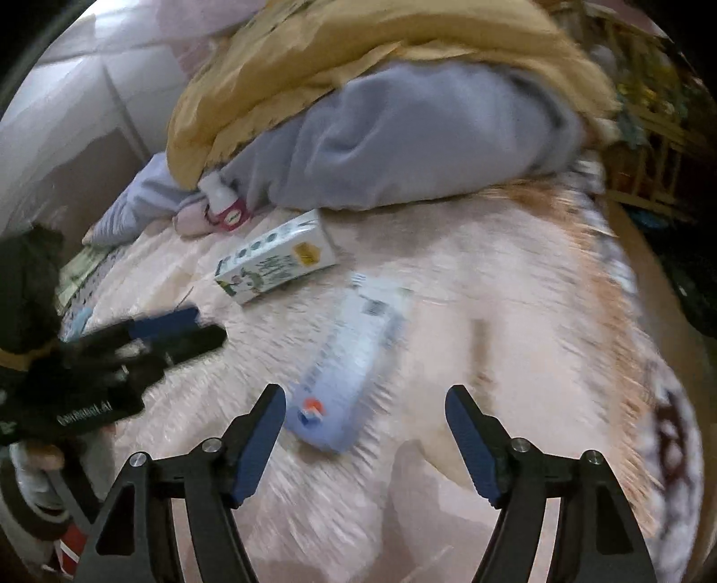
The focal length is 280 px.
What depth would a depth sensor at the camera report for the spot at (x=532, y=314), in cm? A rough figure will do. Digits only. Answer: 15
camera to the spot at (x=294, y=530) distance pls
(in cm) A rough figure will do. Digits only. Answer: 12
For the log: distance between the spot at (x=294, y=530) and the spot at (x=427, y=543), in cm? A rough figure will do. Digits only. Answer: 8
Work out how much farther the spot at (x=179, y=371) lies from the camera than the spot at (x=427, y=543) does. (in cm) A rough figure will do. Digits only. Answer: 15
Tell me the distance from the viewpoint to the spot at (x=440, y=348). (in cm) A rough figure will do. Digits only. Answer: 17
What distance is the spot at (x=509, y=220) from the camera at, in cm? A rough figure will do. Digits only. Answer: 20
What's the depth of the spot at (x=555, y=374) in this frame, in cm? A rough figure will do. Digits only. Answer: 13
